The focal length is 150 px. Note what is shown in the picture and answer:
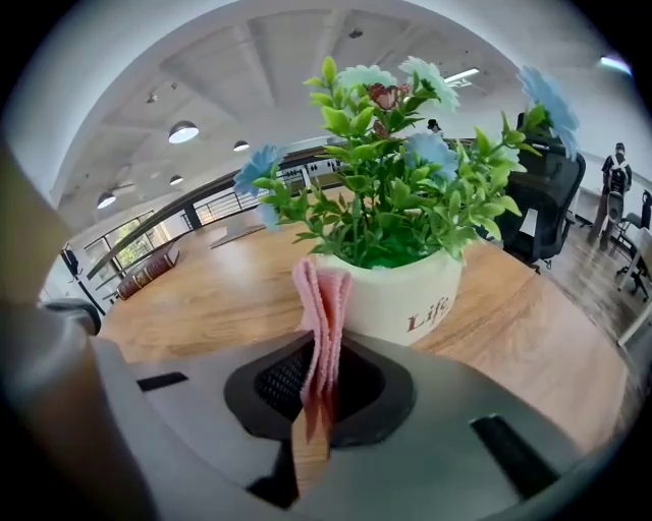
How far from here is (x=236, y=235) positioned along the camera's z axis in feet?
1.362

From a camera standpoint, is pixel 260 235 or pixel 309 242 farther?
pixel 260 235

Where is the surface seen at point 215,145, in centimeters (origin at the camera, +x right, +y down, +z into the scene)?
(-402.1, -401.7, 409.9)

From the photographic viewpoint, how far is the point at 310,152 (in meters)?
0.752

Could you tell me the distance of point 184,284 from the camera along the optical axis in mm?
255

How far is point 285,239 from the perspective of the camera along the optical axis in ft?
1.076

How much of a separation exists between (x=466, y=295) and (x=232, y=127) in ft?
22.561

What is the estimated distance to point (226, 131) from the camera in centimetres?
395.3

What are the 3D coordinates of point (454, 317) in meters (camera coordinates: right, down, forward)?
(0.121, 0.059, 0.116)

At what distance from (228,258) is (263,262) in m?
0.110

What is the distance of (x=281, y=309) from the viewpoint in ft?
0.551

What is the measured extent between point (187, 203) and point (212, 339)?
3.421 feet

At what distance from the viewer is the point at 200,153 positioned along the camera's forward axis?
4007mm

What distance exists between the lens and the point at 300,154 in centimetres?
74.8

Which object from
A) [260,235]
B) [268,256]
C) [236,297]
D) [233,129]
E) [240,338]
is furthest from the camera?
[233,129]

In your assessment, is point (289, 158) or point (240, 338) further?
point (289, 158)

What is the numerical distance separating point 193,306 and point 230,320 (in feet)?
0.327

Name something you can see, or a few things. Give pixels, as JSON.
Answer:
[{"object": "folded pink cloth", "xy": [324, 300]}]
